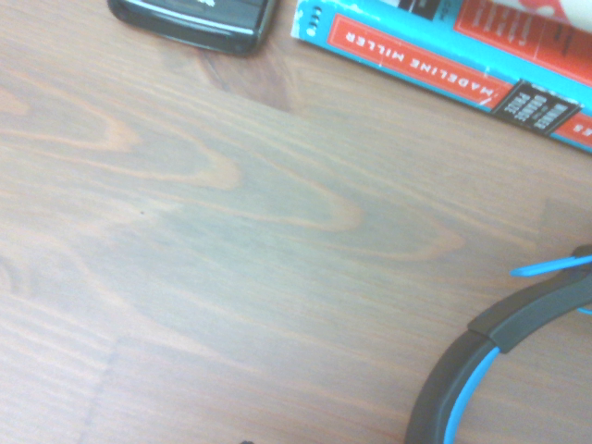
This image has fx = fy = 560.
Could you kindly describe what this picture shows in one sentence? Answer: A wooden surface holds a blue and red book with Madeline Miller's name on it, a glossy black object at the top edge, and a curved black and blue band at the lower right.
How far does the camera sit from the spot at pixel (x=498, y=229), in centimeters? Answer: 20.4
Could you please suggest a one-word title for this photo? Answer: Tabletop
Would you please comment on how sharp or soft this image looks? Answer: The image looks rather soft and slightly blurry, with washed-out brightness in places.
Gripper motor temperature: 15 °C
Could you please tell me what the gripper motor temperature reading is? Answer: The gripper motor temperature reads 15 °C.
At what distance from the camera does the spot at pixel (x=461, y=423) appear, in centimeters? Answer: 19.1
